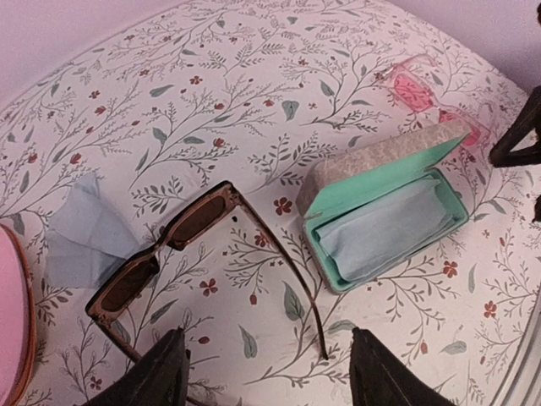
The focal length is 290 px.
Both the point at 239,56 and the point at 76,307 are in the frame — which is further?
the point at 239,56

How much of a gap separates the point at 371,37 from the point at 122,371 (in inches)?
21.24

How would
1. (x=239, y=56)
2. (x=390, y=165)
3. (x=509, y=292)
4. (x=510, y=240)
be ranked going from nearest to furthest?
(x=390, y=165), (x=509, y=292), (x=510, y=240), (x=239, y=56)

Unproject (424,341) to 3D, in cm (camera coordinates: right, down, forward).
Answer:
(13.0, 11.8, 19.4)

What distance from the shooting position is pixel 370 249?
225 mm

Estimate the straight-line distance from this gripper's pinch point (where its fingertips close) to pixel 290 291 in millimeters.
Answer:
124

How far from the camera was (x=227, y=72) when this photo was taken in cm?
33.9

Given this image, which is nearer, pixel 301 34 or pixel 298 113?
pixel 298 113

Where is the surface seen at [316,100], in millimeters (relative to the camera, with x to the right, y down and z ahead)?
(56, -114, 317)

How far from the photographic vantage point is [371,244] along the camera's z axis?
22.6 centimetres

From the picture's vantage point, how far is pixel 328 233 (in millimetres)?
224

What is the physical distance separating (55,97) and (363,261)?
17.49 inches

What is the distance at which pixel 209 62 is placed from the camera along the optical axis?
349 mm

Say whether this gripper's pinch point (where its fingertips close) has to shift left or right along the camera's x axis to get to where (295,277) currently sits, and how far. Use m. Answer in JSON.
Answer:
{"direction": "right", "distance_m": 0.021}

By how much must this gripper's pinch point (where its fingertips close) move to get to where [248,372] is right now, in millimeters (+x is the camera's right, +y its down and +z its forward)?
(-14, 75, 91)

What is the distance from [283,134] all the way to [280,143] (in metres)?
0.013

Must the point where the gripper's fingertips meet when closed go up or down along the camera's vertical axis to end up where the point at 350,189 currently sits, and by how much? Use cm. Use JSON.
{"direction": "up", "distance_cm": 5.8}

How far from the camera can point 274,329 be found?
0.201 metres

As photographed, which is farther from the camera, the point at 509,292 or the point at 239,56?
the point at 239,56

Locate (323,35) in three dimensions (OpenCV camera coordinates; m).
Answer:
(0.086, -0.255, 0.394)

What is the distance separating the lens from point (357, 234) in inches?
8.99

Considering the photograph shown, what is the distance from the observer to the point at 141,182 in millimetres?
258

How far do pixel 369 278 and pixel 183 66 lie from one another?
1.093ft

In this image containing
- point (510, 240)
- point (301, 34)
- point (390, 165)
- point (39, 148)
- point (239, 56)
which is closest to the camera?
point (390, 165)

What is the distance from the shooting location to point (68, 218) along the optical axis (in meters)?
0.220

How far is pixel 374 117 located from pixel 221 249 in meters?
0.224

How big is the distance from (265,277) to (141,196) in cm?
13.5
